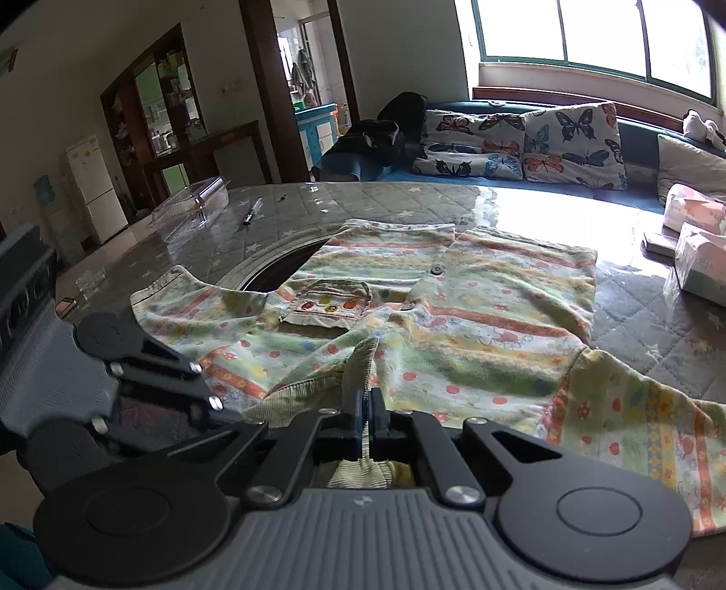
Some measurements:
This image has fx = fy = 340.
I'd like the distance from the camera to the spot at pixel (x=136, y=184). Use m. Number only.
3.737
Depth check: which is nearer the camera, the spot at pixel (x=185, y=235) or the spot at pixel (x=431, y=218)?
spot at pixel (x=431, y=218)
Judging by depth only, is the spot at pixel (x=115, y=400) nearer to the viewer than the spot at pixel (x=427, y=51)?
Yes
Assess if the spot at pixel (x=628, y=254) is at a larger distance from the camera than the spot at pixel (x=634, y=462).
Yes
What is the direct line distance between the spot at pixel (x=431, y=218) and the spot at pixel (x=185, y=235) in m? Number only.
0.478
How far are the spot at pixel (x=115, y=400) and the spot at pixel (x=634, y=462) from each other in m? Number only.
0.308
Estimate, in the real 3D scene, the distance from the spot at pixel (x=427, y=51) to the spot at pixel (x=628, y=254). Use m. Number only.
1.969
